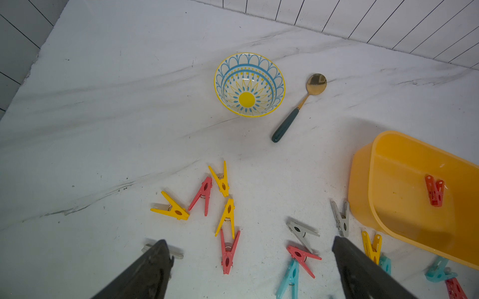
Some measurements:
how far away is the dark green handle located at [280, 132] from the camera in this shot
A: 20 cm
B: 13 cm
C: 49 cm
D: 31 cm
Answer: D
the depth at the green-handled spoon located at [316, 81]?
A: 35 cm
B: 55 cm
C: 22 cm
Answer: A
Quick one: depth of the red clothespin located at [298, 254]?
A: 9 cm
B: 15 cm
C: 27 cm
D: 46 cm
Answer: C
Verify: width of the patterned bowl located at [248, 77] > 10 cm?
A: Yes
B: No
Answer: A
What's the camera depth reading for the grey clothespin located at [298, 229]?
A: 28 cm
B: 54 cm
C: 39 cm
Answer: A
